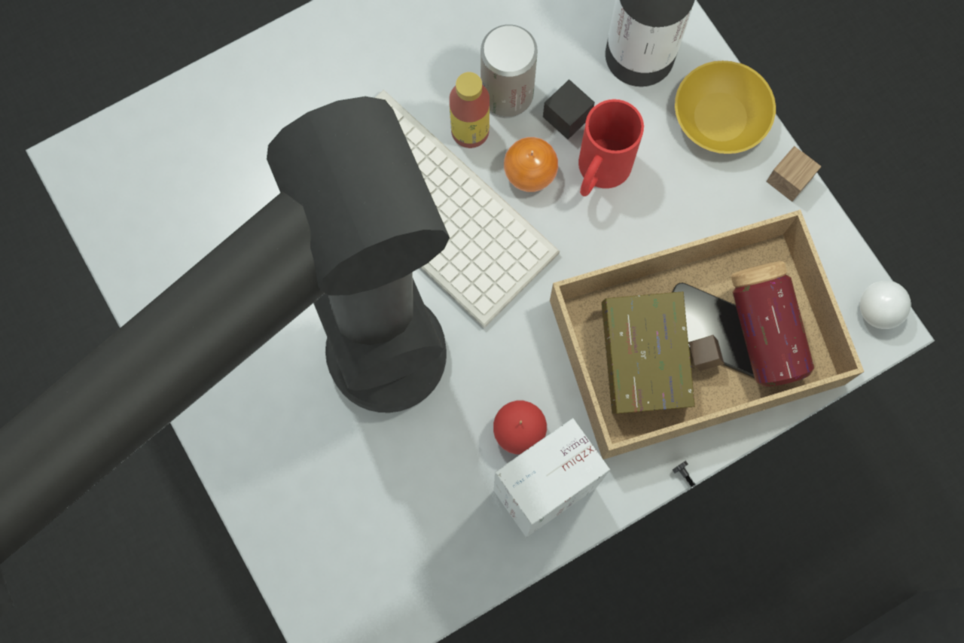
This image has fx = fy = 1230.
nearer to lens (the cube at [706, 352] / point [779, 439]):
cube at [706, 352]
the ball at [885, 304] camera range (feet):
5
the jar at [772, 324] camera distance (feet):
4
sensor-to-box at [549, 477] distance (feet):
4
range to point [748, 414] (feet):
5
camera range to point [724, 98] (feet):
5
